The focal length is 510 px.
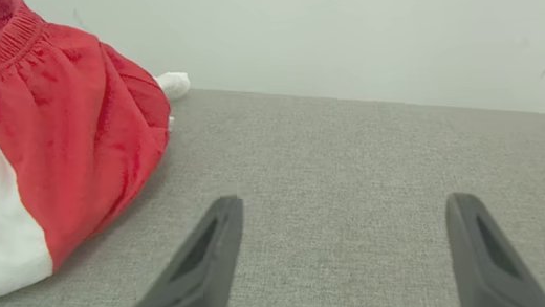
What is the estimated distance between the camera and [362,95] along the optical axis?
672 mm

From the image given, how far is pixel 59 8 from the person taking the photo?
68.8 cm

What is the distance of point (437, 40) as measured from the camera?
0.627 meters

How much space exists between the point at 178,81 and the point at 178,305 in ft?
1.398

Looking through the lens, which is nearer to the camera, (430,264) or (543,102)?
(430,264)

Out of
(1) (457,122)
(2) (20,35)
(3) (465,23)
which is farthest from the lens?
(3) (465,23)

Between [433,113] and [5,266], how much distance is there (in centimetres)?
34.8

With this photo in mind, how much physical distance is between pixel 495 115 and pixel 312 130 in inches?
6.88

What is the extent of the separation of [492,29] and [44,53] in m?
0.509

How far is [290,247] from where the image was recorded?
279mm

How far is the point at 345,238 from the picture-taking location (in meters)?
0.283

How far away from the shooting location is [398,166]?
35.1 cm

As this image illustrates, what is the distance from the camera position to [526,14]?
0.597 meters

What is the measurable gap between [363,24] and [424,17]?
0.248 feet

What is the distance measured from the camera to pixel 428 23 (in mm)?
621

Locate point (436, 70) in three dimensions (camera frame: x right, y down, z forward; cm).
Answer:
(21.1, -10.6, 64.3)

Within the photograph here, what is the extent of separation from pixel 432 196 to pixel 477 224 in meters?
0.233

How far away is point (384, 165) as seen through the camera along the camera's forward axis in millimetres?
354

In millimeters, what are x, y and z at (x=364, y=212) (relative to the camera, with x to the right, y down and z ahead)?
(56, 36, 303)

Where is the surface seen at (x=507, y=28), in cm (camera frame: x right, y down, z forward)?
(28.9, -15.4, 60.7)

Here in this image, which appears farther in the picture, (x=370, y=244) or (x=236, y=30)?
(x=236, y=30)

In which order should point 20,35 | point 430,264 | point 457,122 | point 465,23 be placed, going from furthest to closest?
point 465,23
point 457,122
point 20,35
point 430,264
